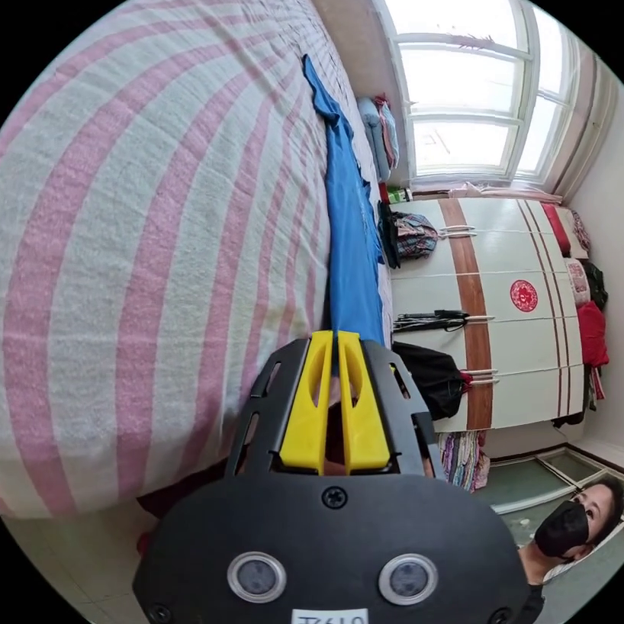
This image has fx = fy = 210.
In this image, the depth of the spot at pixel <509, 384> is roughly 1545 millimeters.
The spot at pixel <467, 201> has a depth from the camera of 2198 millimeters.
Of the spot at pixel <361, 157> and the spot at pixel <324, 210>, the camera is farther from the spot at pixel <361, 157>.
